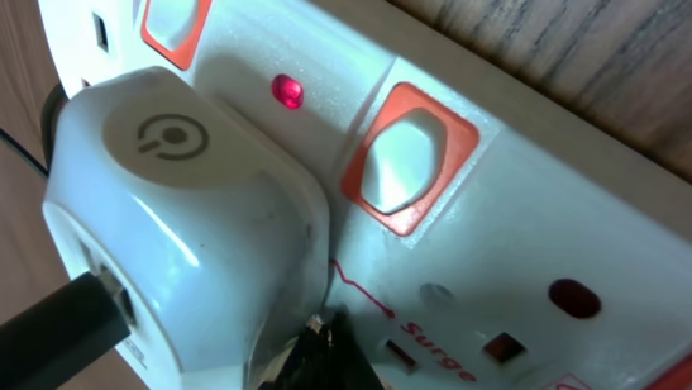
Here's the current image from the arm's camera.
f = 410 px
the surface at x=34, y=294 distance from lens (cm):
51
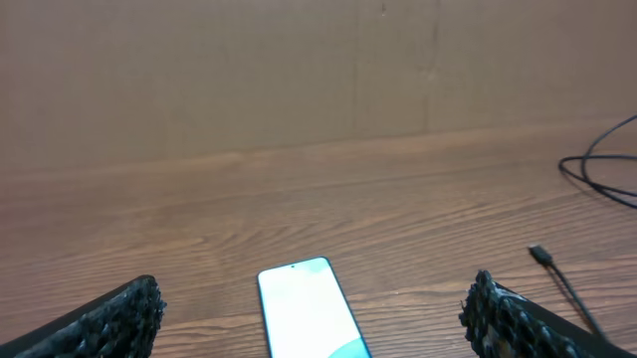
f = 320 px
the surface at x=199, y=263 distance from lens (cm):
36
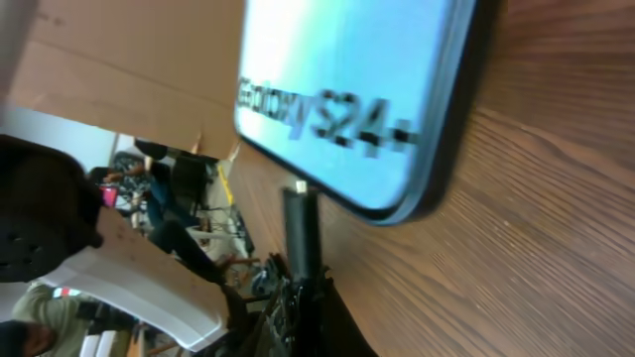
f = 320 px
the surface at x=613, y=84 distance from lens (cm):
25
